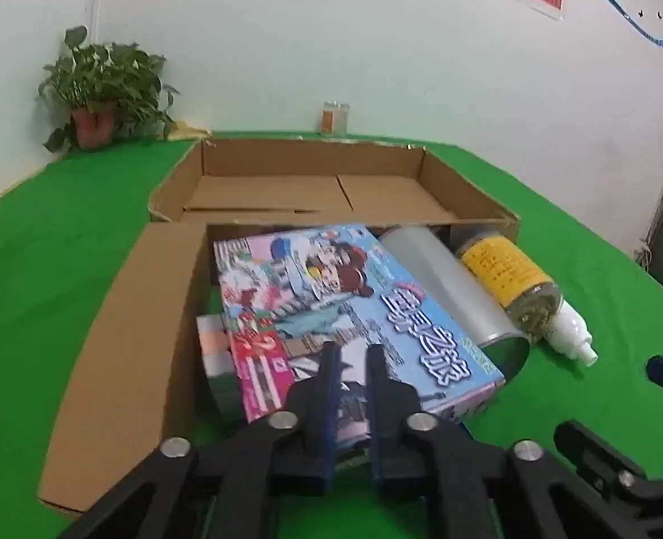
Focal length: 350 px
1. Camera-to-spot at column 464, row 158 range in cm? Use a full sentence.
The distance between the lens and the spot at column 464, row 158 is 102.7 centimeters.
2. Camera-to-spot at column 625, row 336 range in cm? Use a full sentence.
The distance between the lens and the spot at column 625, row 336 is 28.7 centimeters.
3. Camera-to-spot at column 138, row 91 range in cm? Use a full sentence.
The distance between the lens and the spot at column 138, row 91 is 83.3 centimeters.
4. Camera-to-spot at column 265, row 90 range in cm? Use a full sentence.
The distance between the lens and the spot at column 265, row 90 is 100.3 centimeters.
